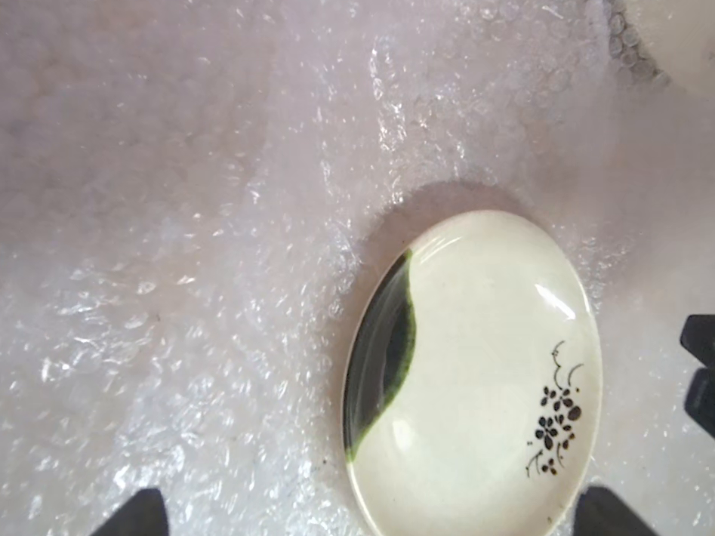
Checking: how far is pixel 482,35 from my camera right now? Report lengths in meters. Round it.
Answer: 0.25
Distance of pixel 50,34 from the lens? Report lengths in meters. Round it.
Answer: 0.16
what is distance of pixel 560,438 to the camera
Report lengths in meters. Round it.
Answer: 0.28
camera to pixel 498,324 distance pls
Report lengths in meters. Round it.
Answer: 0.26
Along the camera's optical axis, how much farther is pixel 618,429 than pixel 100,204? Report lengths in meters. Round it.
Answer: 0.13
Any idea how far pixel 482,35 is from pixel 652,200? Report lengths in meters. Round it.
Answer: 0.16
Let me know the depth of pixel 652,200. Report lengths in meters. Round it.
Answer: 0.32
